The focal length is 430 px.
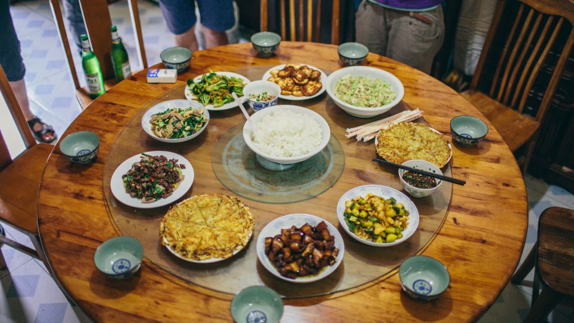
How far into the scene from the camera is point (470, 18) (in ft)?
12.8

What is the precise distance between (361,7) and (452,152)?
1854 mm

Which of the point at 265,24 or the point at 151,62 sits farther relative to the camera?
the point at 151,62

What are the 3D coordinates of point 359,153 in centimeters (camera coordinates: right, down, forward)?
(38, -4, 222)

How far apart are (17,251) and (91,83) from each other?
1.32m

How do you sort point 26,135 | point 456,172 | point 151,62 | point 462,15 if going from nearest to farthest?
1. point 456,172
2. point 26,135
3. point 462,15
4. point 151,62

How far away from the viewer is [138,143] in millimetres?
2264

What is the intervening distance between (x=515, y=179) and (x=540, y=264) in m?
0.52

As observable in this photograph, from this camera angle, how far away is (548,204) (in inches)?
137

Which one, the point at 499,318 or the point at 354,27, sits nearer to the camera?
the point at 499,318

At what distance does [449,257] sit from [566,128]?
7.70ft

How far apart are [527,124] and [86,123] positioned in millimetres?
2880

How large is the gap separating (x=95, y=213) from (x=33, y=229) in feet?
2.22

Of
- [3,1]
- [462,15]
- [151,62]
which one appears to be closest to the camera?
[3,1]

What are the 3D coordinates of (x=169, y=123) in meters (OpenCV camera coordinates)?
(-0.62, -0.20, 2.26)

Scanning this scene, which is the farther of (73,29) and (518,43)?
(73,29)

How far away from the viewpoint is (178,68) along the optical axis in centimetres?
272

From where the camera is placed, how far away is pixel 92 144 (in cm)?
219

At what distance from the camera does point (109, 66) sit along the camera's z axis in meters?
3.27

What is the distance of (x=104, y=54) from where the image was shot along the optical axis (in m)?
3.20

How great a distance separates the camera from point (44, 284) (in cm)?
288

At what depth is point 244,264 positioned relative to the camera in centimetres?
171

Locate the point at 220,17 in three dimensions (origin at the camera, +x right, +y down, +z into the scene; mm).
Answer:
(-617, -1325, 3955)
